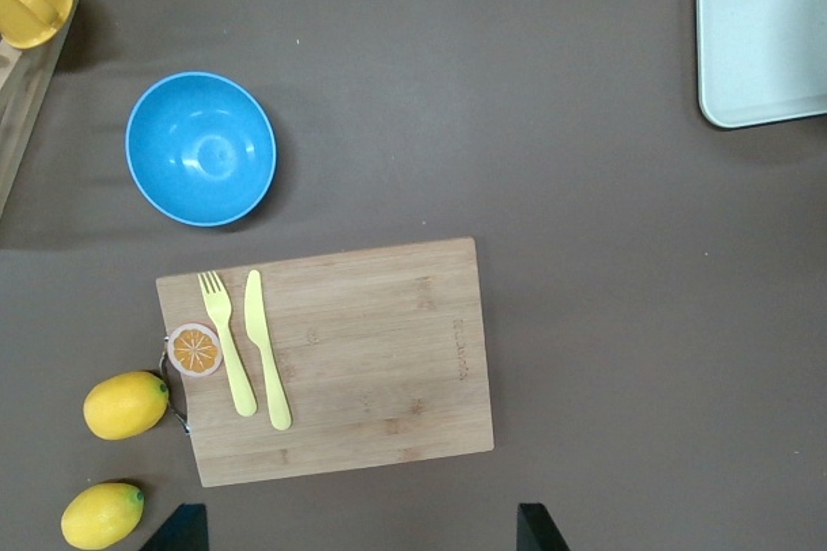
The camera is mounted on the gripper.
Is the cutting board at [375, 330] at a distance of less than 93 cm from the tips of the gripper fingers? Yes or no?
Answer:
yes
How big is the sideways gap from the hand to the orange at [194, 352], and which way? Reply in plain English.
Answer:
The lateral move that lines the hand up with the orange at [194, 352] is 20 cm left.
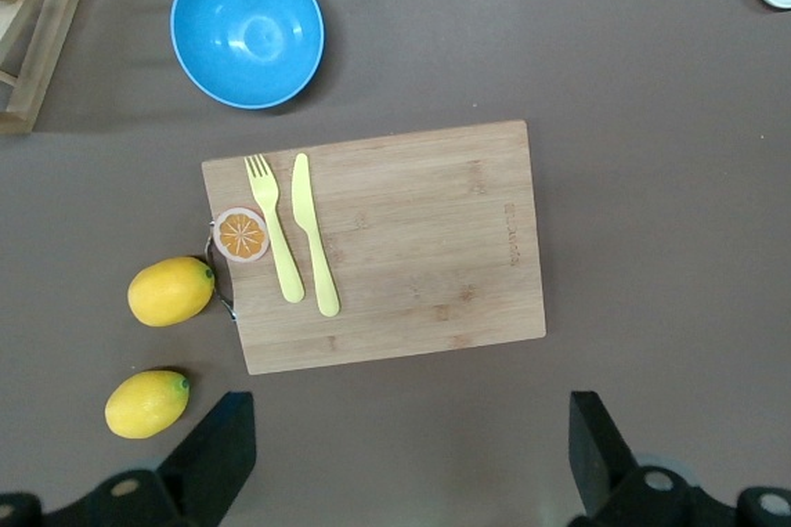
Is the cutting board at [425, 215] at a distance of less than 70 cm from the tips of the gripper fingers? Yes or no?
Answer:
yes
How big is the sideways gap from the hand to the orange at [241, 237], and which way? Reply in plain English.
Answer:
The lateral move that lines the hand up with the orange at [241, 237] is 20 cm left.
